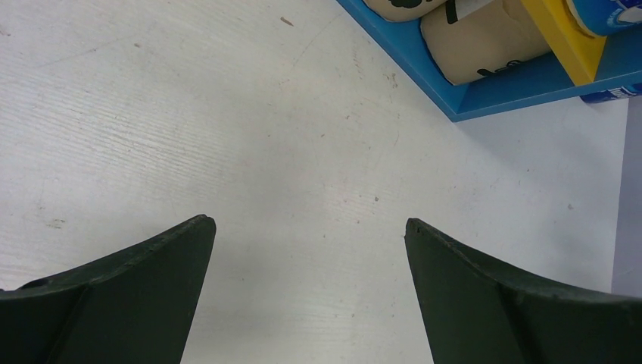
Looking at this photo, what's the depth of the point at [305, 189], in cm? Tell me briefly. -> The depth of the point at [305, 189] is 29.3 centimeters.
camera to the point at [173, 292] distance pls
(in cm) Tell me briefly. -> The depth of the point at [173, 292] is 11.0 centimeters.
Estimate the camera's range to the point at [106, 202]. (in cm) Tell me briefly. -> The depth at the point at [106, 202] is 21.9 centimeters.
